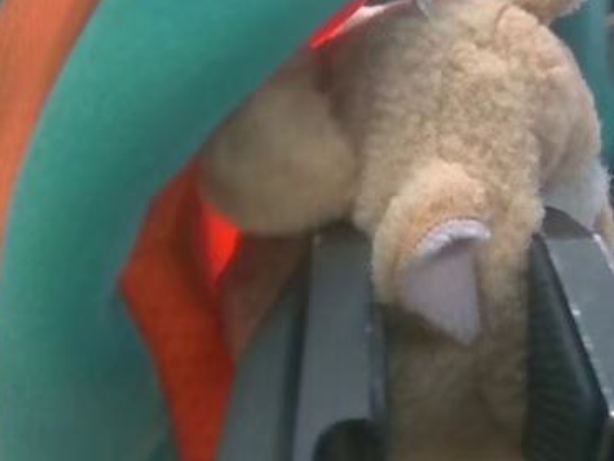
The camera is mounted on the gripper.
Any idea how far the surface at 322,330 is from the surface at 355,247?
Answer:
1.3 centimeters.
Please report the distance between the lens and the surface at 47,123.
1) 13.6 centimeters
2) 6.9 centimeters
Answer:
2
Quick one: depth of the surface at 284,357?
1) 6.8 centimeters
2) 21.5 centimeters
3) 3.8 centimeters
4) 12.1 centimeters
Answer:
1
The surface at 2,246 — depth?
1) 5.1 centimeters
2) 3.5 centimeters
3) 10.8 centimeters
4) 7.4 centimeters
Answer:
4
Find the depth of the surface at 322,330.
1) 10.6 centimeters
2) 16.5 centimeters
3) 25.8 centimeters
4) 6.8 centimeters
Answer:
4
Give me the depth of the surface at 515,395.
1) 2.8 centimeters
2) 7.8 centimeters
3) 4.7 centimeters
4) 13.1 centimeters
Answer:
2
